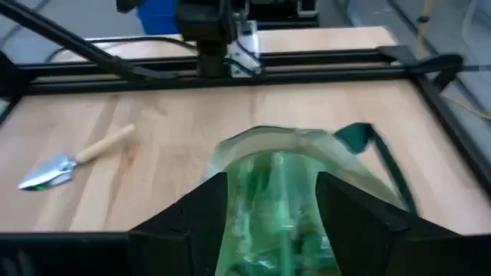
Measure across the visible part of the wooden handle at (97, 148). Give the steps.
Actual size ≈ 9.6 cm
Edges: (76, 160), (135, 127)
Size in the image = sqrt((135 - 76)^2 + (160 - 127)^2) = 68 px
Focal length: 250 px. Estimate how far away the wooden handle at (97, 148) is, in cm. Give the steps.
Distance = focal length * actual size / size in the image = 250 * 9.6 / 68 = 35.3 cm
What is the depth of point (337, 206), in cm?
8.4
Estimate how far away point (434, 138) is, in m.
0.376
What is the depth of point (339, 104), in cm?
42.4
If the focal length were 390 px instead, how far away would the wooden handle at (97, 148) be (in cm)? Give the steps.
Distance = focal length * actual size / size in the image = 390 * 9.6 / 68 = 55.1 cm
